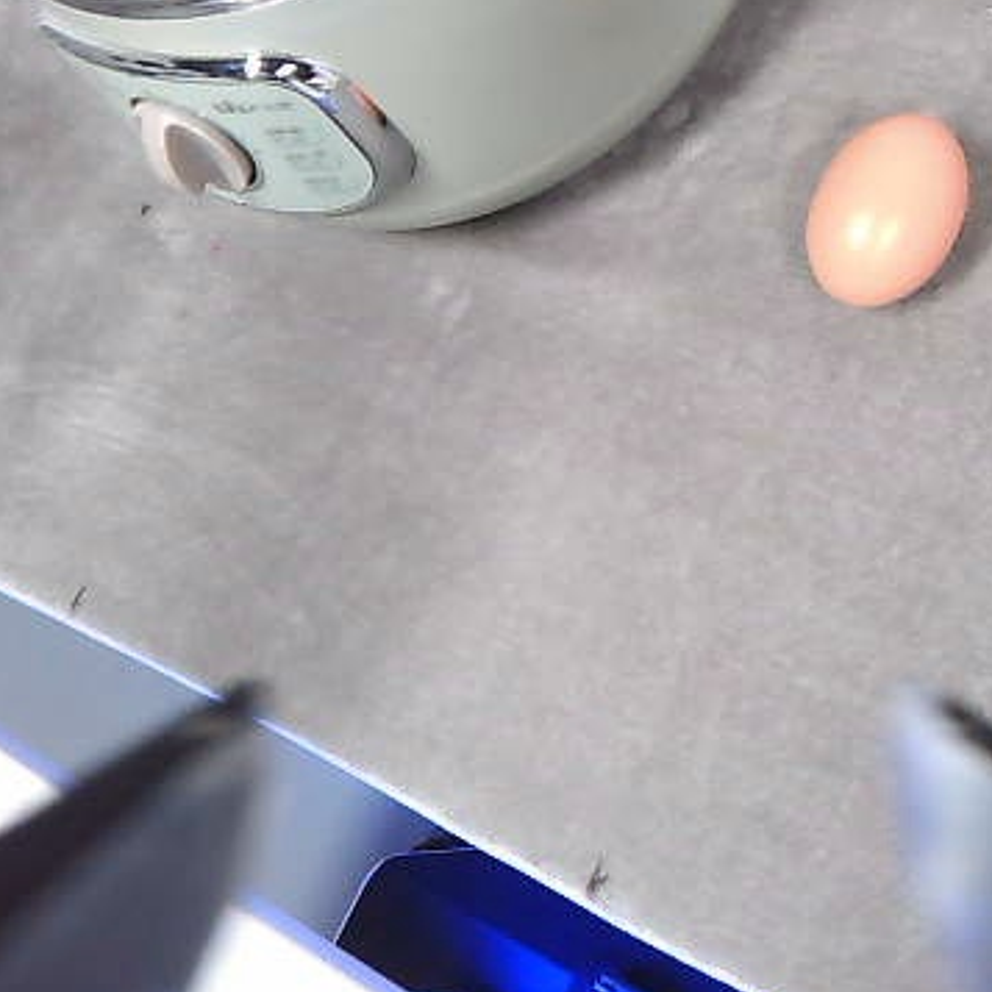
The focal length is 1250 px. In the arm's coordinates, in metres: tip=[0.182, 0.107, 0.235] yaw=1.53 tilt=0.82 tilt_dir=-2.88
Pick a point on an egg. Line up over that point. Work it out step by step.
Egg: at (893, 193)
Going straight down, the gripper lands at: (837, 890)
Offset right in the picture ≈ 0.033 m
Offset up in the picture ≈ 0.186 m
Picture right, in the arm's axes = (cos(yaw), sin(yaw)) = (cos(1.53), sin(1.53)) = (0.041, 0.999)
Picture up, in the arm's axes = (-sin(yaw), cos(yaw)) = (-0.999, 0.041)
Move = offset right × picture right + offset up × picture up = 0.033 × (0.041, 0.999) + 0.186 × (-0.999, 0.041) = (-0.184, 0.041) m
New position = tip + move = (0.182, 0.107) + (-0.184, 0.041) = (-0.002, 0.148) m
Length of the move = √((-0.184)² + 0.041²) = 0.189 m
Lined up before the move (within 0.02 m)? 0.189 ≥ 0.02, so no
